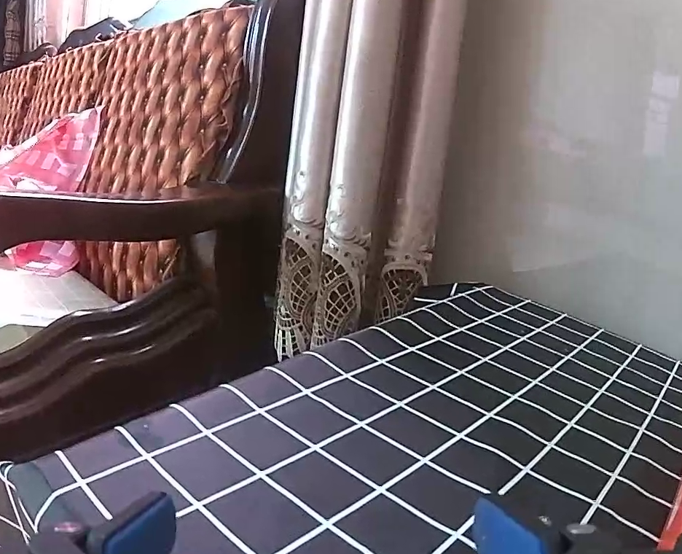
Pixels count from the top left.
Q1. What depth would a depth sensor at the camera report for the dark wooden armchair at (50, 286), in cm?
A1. 72

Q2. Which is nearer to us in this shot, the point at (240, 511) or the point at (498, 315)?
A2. point at (240, 511)

